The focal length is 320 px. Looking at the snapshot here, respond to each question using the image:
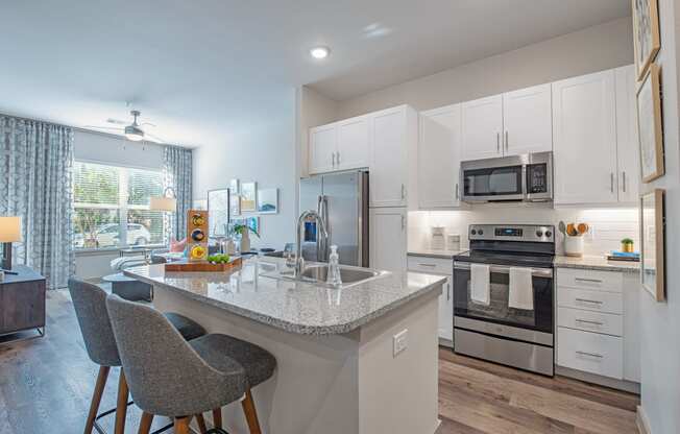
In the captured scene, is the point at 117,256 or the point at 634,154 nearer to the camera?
the point at 634,154

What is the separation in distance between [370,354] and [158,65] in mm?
3642

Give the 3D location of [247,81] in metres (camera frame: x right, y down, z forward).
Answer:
(-1.10, -1.61, 3.85)

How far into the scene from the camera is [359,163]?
352 centimetres

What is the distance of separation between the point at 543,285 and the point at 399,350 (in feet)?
5.41

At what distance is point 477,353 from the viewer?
9.02 feet

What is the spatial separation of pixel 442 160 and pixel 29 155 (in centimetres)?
621

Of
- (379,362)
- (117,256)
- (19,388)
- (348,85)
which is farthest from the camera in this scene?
(117,256)

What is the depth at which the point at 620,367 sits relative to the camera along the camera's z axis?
220 centimetres

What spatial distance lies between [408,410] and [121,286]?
4.31 metres

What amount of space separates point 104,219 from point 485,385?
672cm

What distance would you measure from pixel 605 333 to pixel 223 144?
6.28 meters

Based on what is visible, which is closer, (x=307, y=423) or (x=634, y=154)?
(x=307, y=423)

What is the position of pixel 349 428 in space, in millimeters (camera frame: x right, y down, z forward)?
(36, 766, 1174)

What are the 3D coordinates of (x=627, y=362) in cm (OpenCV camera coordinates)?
(194, 98, 219)

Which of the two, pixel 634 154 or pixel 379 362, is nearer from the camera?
pixel 379 362

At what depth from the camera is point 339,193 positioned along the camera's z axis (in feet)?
11.4

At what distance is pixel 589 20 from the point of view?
2.68 m

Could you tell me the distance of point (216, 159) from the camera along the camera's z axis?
656 cm

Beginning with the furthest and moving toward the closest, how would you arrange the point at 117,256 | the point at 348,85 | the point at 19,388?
the point at 117,256 → the point at 348,85 → the point at 19,388

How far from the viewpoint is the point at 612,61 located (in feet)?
8.82

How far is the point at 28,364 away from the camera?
2650mm

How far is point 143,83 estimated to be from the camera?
385 centimetres
